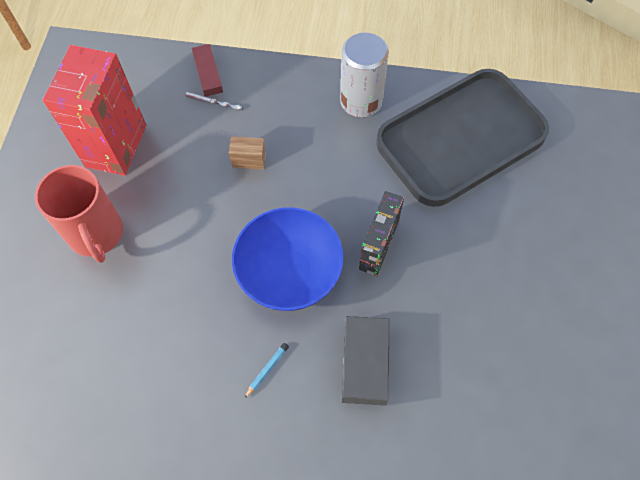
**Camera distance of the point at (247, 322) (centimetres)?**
Approximately 90.7 centimeters.

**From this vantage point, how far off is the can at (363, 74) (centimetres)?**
Approximately 94.3 centimeters.

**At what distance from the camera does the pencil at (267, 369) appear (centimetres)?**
Approximately 87.1 centimeters.

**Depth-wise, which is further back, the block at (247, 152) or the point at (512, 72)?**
The point at (512, 72).

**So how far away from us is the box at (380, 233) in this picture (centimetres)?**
Approximately 87.8 centimeters.

